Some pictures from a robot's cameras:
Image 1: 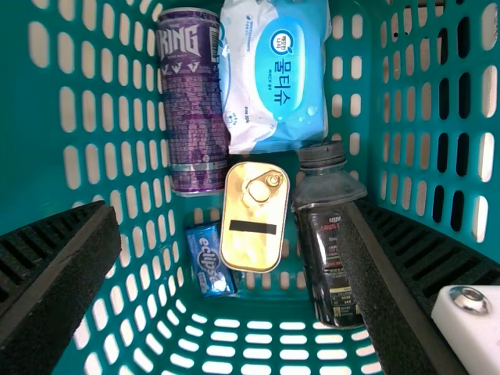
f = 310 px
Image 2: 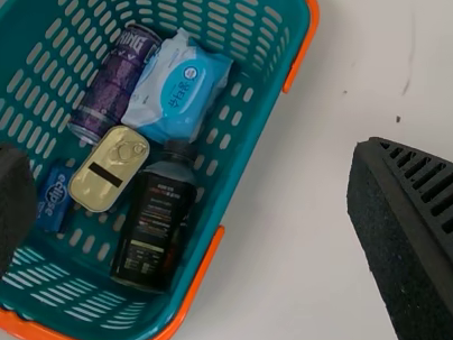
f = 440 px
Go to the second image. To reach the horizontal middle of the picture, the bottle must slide right.
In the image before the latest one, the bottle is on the right.
